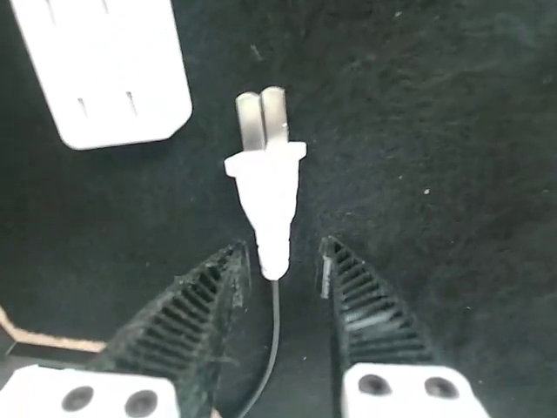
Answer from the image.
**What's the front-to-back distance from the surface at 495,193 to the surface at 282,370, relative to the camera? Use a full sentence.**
The difference in camera distance, the surface at 282,370 minus the surface at 495,193, is 33 mm.

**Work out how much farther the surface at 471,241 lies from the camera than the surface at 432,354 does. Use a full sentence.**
From the camera, the surface at 471,241 is more distant than the surface at 432,354 by 40 mm.

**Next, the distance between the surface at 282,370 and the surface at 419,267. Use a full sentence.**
The direct distance between the surface at 282,370 and the surface at 419,267 works out to 65 mm.

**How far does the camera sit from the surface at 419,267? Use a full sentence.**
From where the picture was taken, the surface at 419,267 is about 130 mm away.

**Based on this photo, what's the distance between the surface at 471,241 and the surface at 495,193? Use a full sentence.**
A straight line from the surface at 471,241 to the surface at 495,193 would be 17 mm long.

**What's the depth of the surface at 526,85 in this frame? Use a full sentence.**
The surface at 526,85 lies at roughly 105 mm from the camera.

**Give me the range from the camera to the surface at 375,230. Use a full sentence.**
Relative to the camera, the surface at 375,230 sits at a depth of 124 mm.

